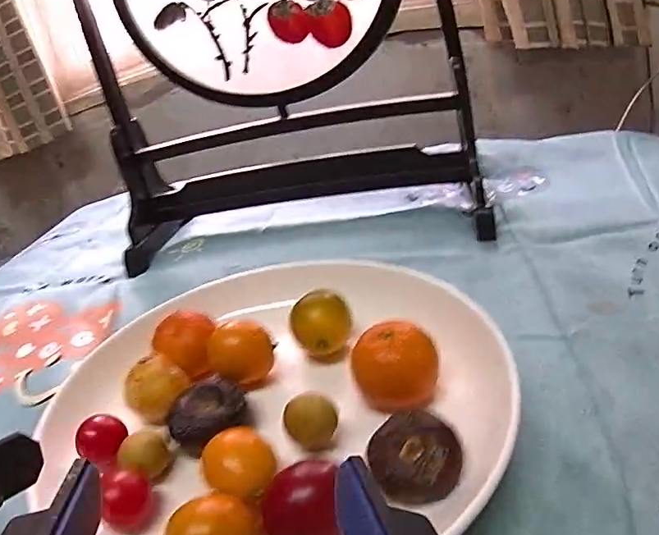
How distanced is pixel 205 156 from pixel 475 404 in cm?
104.2

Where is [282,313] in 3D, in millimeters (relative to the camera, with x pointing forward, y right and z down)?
(339, -31, 31)

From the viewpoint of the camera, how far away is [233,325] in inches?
11.25

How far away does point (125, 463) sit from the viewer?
22.0cm

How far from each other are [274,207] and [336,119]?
13.5cm

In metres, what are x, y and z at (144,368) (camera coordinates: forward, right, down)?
(0.262, -0.102, 0.056)

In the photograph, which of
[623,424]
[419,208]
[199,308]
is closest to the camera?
[623,424]

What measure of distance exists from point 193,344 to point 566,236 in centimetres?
30.2

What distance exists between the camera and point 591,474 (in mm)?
192

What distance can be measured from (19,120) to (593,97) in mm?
1328

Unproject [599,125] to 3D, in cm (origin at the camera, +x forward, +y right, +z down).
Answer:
(96.7, 60.2, -32.2)

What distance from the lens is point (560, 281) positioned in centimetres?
33.0

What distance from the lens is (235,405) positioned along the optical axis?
0.24 m

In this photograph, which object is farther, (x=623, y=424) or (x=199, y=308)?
(x=199, y=308)

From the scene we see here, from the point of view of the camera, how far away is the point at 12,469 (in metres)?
0.12

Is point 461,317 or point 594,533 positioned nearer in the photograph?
point 594,533

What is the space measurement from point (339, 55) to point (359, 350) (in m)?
0.29

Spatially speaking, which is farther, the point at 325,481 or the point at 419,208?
the point at 419,208

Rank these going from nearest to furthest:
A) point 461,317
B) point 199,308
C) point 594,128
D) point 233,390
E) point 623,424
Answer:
point 623,424 < point 233,390 < point 461,317 < point 199,308 < point 594,128

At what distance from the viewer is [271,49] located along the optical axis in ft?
1.45

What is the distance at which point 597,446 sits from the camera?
20.3 cm

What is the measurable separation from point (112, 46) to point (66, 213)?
0.50 metres

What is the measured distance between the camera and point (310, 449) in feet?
0.77
